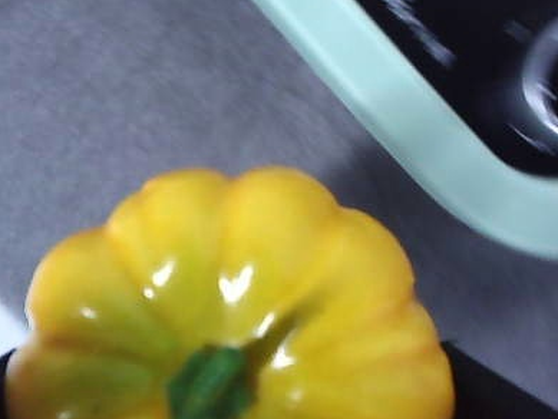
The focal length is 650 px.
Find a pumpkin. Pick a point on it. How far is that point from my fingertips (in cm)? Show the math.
Where the fingertips would meet: pixel (232, 368), depth ≈ 12.3 cm
Pumpkin: pixel (233, 359), depth ≈ 9.1 cm
Ahead = object depth − fingertip depth = 9.1 − 12.3 = -3.2 cm
Right of the fingertips ≈ 0.0 cm
Down from the fingertips ≈ -0.9 cm
Distance = √(ahead² + right² + down²) = √((-3.2)² + 0.0² + (-0.9)²) = 3.3 cm
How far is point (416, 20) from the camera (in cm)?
17.5
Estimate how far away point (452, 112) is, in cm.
17.6
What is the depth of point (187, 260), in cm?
9.7
